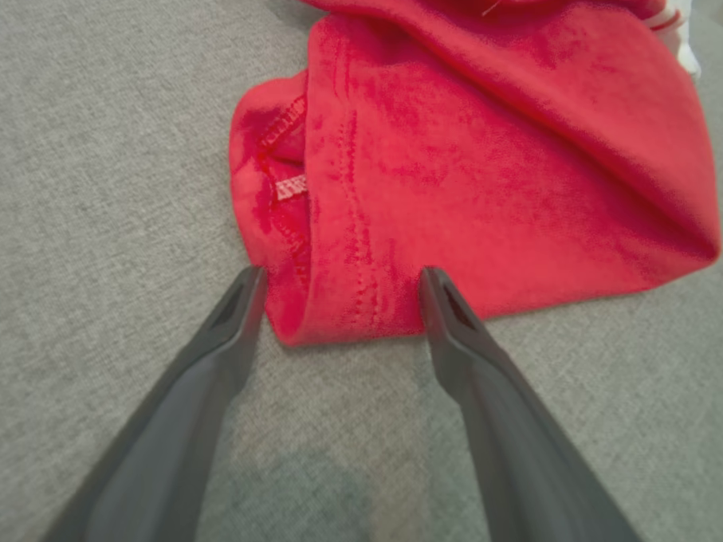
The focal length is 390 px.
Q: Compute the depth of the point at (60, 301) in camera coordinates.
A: I'd estimate 3.4 in.
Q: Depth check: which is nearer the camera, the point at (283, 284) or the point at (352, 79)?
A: The point at (283, 284), by the look of it.
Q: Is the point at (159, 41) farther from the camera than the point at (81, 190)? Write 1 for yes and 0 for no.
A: 1
